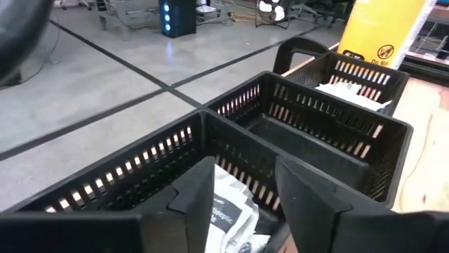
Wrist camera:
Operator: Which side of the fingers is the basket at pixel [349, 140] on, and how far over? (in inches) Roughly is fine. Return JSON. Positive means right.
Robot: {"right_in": 5}
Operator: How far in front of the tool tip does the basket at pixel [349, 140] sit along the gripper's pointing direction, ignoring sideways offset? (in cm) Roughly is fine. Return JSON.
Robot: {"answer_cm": 12}
